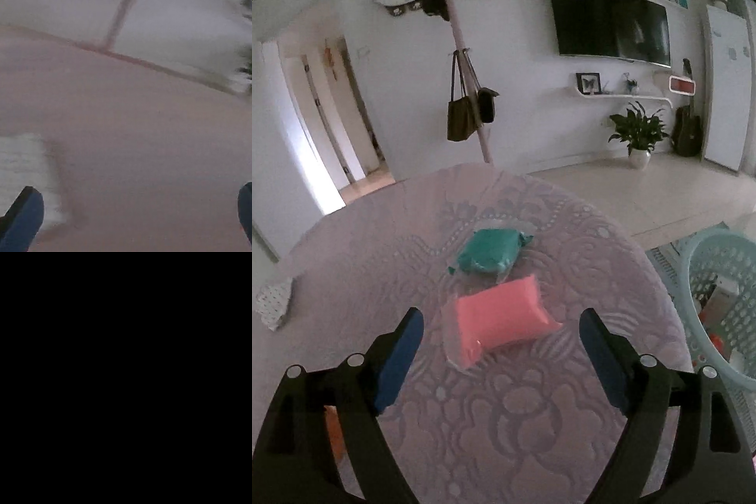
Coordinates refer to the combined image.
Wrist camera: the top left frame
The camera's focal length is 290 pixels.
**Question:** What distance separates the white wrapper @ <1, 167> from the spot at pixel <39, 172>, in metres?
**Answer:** Straight line: 0.03 m.

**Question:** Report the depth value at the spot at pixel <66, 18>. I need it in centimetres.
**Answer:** Approximately 164 cm.

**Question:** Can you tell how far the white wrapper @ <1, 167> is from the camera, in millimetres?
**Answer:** It's about 213 mm away.

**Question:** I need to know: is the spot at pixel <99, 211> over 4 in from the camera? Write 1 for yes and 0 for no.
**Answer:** 1

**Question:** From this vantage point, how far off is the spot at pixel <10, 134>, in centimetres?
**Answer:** Estimated at 24 cm.

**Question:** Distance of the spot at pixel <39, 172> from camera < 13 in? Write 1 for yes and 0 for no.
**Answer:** 1

